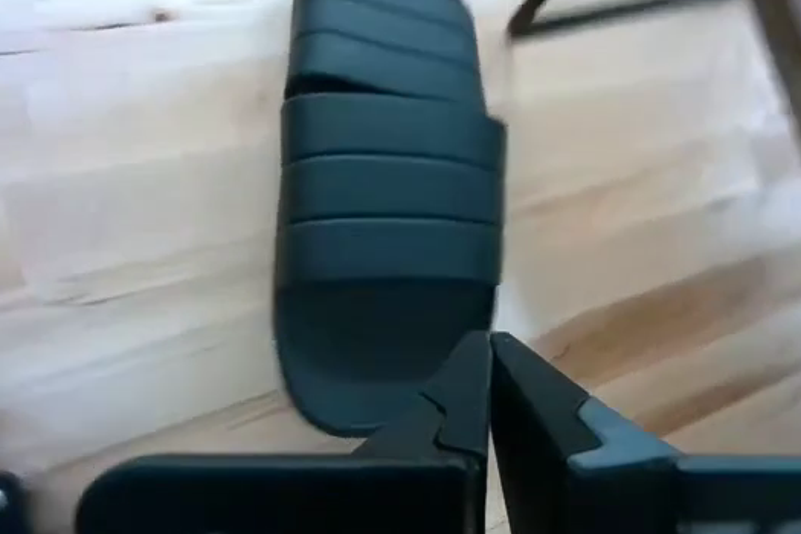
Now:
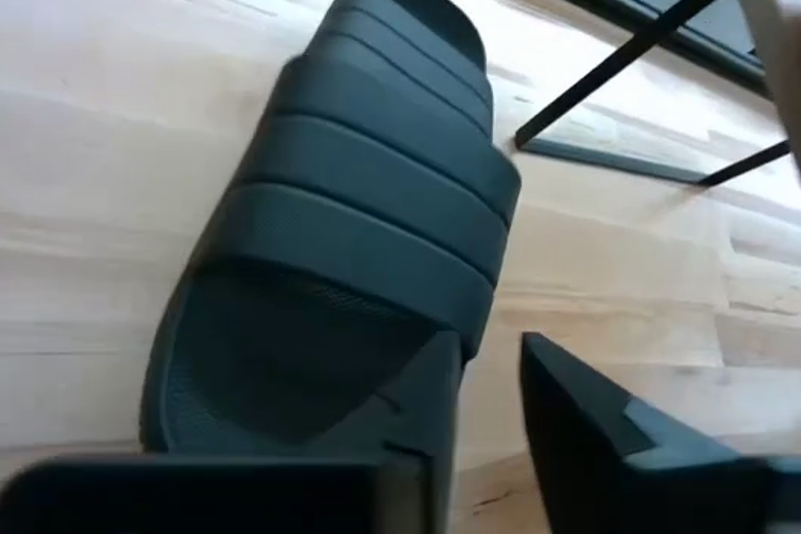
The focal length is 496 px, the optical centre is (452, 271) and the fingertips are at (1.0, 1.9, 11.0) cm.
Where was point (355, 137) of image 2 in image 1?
[356, 158]
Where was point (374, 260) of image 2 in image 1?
[401, 250]
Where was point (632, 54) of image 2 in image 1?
out of view
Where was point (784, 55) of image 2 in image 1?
out of view
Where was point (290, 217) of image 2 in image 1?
[330, 243]
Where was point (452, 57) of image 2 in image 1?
out of view
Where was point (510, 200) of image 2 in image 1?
[499, 151]
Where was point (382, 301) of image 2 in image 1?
[417, 278]
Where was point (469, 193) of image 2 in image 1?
[461, 164]
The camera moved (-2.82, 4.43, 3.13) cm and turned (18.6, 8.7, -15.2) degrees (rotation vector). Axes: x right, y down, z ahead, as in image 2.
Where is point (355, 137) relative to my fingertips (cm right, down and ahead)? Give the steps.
Match in image 1: (356, 158)
Lens distortion: small
Corrected for the turn = (356, 158) rotated by (-18.6, -8.7, 15.2) degrees = (292, 287)
Parallax in y = 287 - 137 = 150 px
Pixels from centre = 287 - 271 = 16 px
Depth = (focal length * move down - pixels from centre * move ahead) / parallax = (496 * 4.43 - 16 * 3.13) / 150 = (2197.28 - 50.08) / 150 = 2147.2 / 150 = 14.3 cm
Right of the camera = (x - centre x) * depth / focal length = (355 - 452) * 14.3 / 496 = -2.8 cm
Down from the camera = (y - centre y) * depth / focal length = (137 - 271) * 14.3 / 496 = -3.9 cm
Offset = (right, down, depth) - fingertips = (-2.8, -3.9, 14.3) - (1.0, 1.9, 11.0) = (-3.8, -5.8, 3.3) cm
Between the fingers? no
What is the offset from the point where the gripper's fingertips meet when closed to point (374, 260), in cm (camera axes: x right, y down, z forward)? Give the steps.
Match in image 1: (401, 250)
Lens distortion: small
Corrected for the turn = (401, 250) rotated by (-18.6, -8.7, 15.2) degrees = (306, 391)
Parallax in y = 391 - 260 = 131 px
Pixels from centre = 391 - 271 = 120 px
Depth = (focal length * move down - pixels from centre * move ahead) / parallax = (496 * 4.43 - 120 * 3.13) / 131 = (2197.28 - 375.6) / 131 = 1821.68 / 131 = 13.9 cm
Right of the camera = (x - centre x) * depth / focal length = (374 - 452) * 13.9 / 496 = -2.2 cm
Down from the camera = (y - centre y) * depth / focal length = (260 - 271) * 13.9 / 496 = -0.3 cm
Offset = (right, down, depth) - fingertips = (-2.2, -0.3, 13.9) - (1.0, 1.9, 11.0) = (-3.2, -2.2, 2.9) cm
Between the fingers? no
